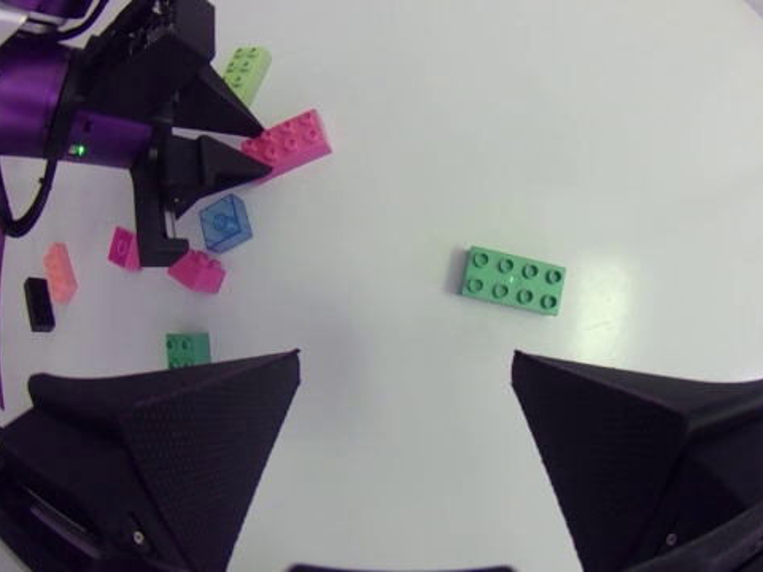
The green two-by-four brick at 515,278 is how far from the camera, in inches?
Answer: approximately 8.5 in
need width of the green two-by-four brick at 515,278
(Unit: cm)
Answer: approximately 3.1 cm
